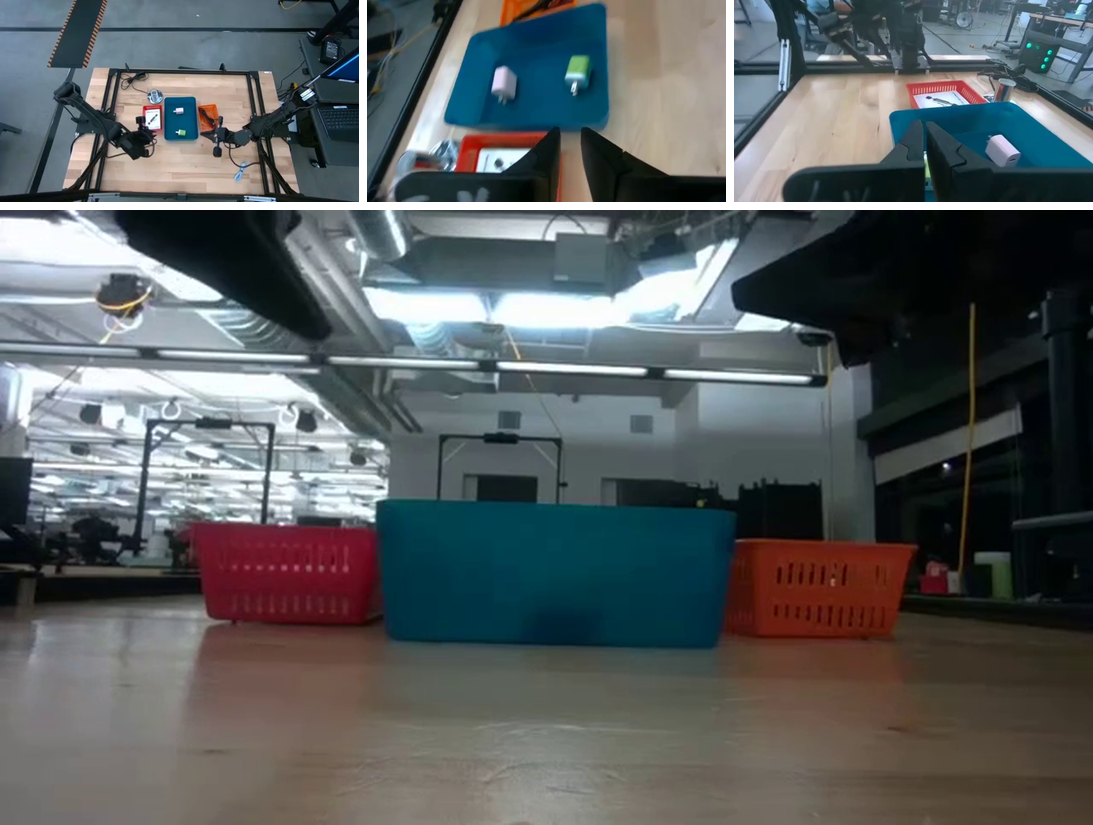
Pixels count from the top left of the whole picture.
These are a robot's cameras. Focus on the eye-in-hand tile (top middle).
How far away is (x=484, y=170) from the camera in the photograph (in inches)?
10.68

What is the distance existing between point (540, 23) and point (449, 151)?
27.6 centimetres

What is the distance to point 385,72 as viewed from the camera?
2.587 meters

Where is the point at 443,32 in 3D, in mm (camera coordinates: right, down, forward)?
(-297, -196, 526)

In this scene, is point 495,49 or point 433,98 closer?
point 495,49

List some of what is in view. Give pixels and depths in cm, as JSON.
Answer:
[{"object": "pale block", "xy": [503, 83], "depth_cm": 30.6}, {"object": "green cube", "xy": [578, 67], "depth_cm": 27.0}, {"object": "teal bin", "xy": [535, 45], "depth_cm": 35.7}]

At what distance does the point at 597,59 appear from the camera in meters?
0.303

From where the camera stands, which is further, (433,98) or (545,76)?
(433,98)

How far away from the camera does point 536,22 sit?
309mm

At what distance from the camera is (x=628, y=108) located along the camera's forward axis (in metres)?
0.251

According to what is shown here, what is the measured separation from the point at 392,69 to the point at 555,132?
329.2 centimetres

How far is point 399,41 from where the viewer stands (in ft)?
9.286

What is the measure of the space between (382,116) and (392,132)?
236.2cm

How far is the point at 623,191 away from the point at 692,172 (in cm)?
20.6

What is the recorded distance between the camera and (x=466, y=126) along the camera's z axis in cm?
28.3

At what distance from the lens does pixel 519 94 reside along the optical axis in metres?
0.337

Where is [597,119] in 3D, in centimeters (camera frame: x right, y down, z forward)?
(7.3, 2.7, 26.2)

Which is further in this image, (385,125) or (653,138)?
(385,125)
